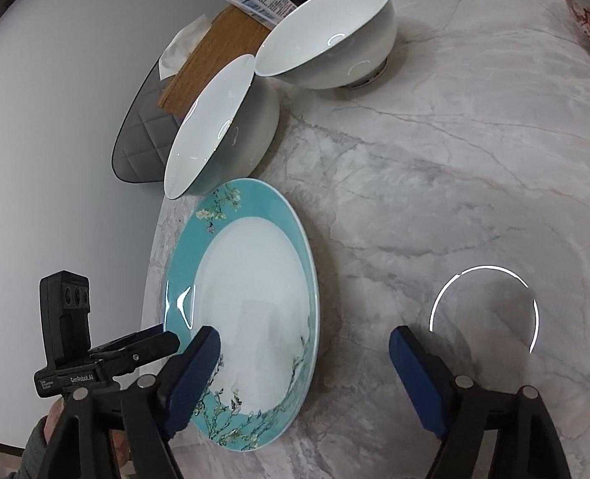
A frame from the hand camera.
Query: Estimate depth: the box near x=214, y=53. Roughly is fine. Don't use digits.
Result: Thirty-one centimetres.
Query: Estimate depth: the point at x=436, y=53. Roughly is fine. Don't use digits.
Result: Thirteen centimetres.
Query: Estimate depth: the point at x=383, y=342. Roughly is fine. Don't use digits.
Result: Twelve centimetres.
Query: Estimate depth: the point at x=204, y=341. Roughly is fine. Don't use digits.
Result: Ten centimetres.
Query: Estimate depth: the point at x=405, y=62. Roughly is fine. Don't use digits.
Result: Fifteen centimetres.
Query: Estimate depth: the point at x=451, y=355. Roughly is fine. Don't use digits.
Result: Nine centimetres.
Query: How far do you reckon the box near x=214, y=53 is from the point at x=436, y=53? Roughly is fine. Don't use digits.
Result: Thirty-two centimetres.
